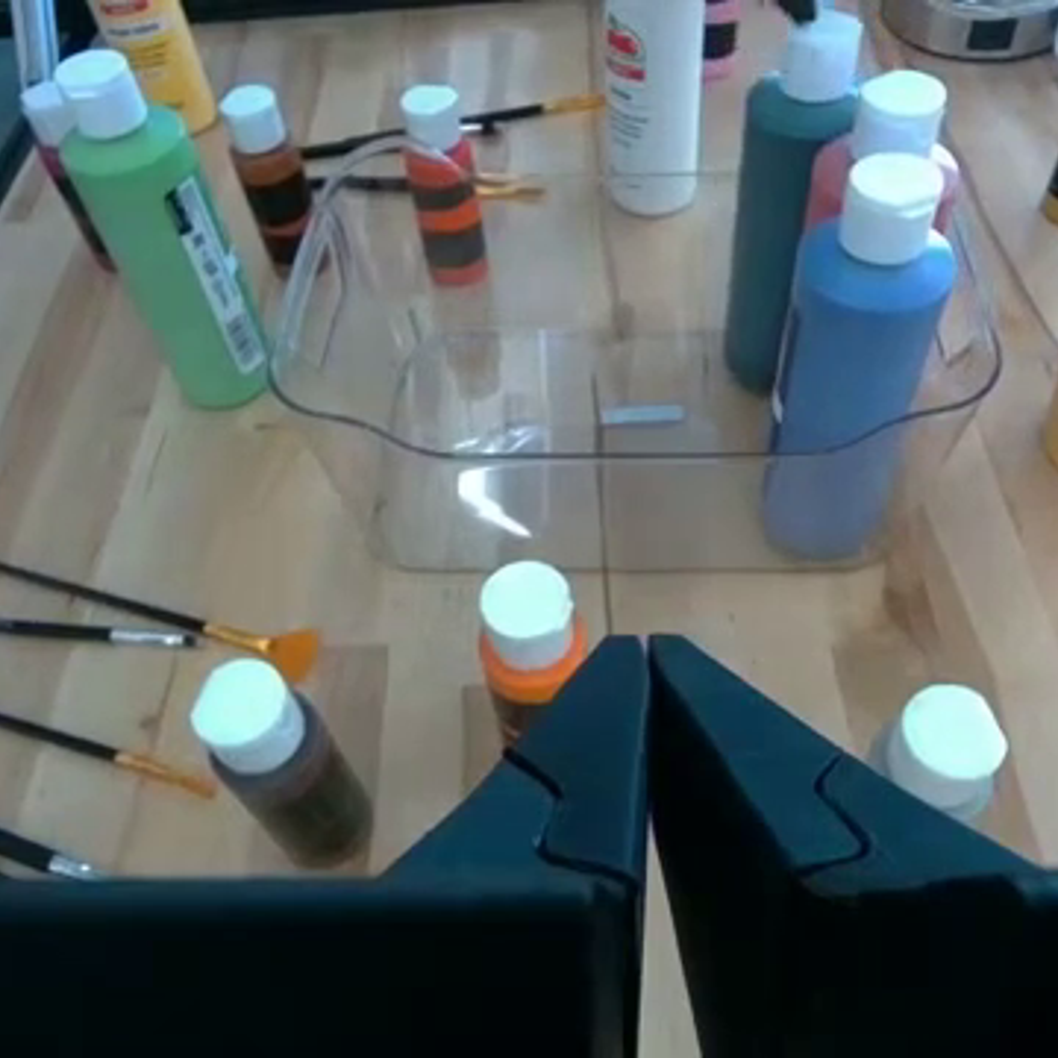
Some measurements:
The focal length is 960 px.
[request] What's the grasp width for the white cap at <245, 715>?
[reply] ~3.2 cm
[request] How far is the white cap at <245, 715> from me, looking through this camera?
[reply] ~26.2 cm
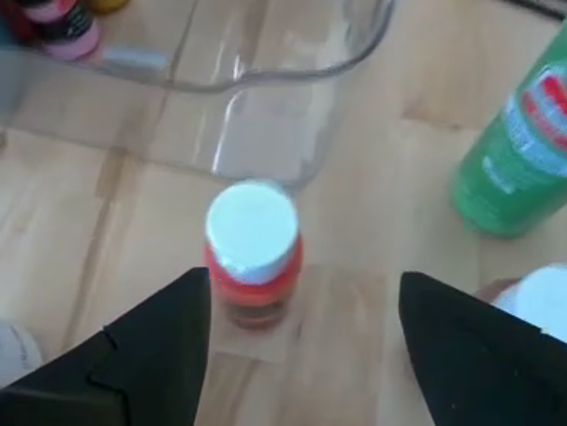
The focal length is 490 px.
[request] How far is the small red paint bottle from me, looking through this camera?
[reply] ~14.0 cm
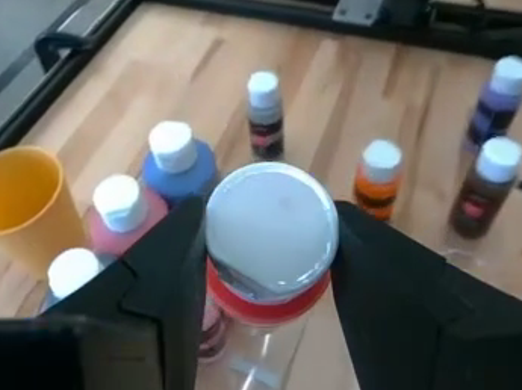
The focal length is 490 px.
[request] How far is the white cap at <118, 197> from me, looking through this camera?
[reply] ~27.9 cm
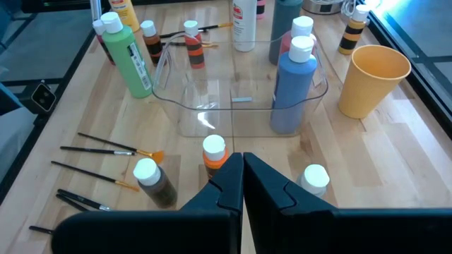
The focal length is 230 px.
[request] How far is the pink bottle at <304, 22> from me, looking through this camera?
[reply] ~30.4 cm
